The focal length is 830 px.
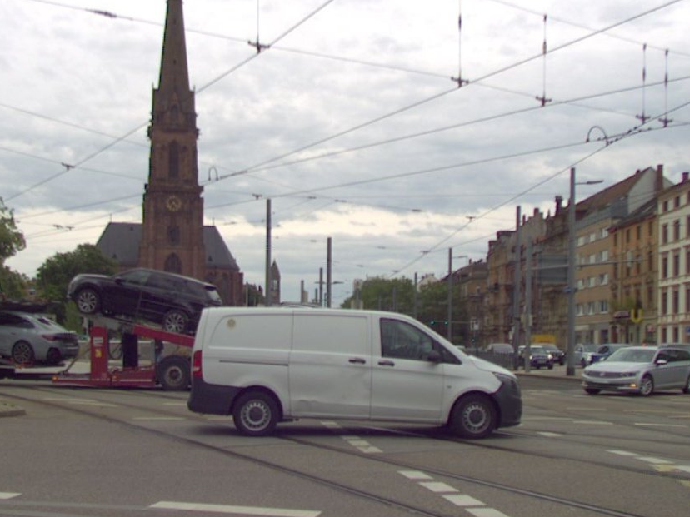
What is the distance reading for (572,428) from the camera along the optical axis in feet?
46.1

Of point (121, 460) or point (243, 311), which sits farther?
point (243, 311)

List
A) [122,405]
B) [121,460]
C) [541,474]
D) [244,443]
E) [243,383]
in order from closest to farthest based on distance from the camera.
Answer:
[541,474] < [121,460] < [244,443] < [243,383] < [122,405]

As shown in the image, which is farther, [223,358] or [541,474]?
[223,358]

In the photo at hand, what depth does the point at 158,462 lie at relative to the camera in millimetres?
9157

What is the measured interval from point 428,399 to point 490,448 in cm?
152

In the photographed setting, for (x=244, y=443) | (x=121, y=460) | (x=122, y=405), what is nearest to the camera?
(x=121, y=460)

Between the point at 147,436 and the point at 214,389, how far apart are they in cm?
120

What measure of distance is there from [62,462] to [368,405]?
449 centimetres

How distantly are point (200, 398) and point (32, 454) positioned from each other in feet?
9.00

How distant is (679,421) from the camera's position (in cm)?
1596

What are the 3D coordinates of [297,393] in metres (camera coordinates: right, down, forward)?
(-0.69, 1.89, 11.78)

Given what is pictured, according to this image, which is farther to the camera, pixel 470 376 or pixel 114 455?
pixel 470 376

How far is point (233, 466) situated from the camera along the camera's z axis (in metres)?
8.94

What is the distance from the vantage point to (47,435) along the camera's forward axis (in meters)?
11.8

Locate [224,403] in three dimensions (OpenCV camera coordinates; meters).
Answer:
(-1.75, 2.03, 11.77)

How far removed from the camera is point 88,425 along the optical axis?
13222 mm

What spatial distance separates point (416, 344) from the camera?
12159 millimetres

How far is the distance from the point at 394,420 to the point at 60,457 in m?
4.77

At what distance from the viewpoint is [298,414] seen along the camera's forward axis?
11.8 metres

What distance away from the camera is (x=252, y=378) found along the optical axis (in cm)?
1174

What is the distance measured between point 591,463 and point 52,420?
8979 mm

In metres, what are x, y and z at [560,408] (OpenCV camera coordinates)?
(4.82, 3.33, 19.16)
